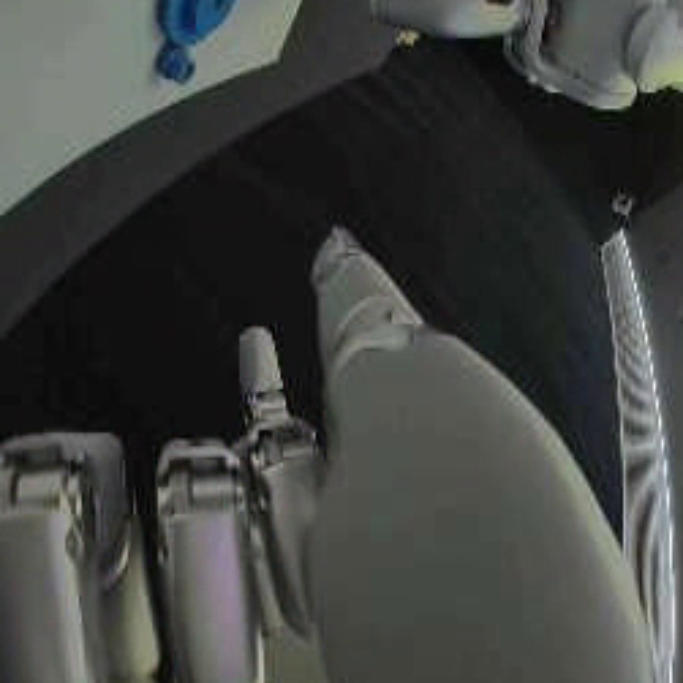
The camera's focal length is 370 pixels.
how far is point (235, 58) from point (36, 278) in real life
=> ~21.6 cm.
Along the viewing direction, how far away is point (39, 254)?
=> ~21.7 cm.
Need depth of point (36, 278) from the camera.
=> ~22.6 cm.
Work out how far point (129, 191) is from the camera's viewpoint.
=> ~29.1 cm.
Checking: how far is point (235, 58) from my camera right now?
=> ~28.5 cm.
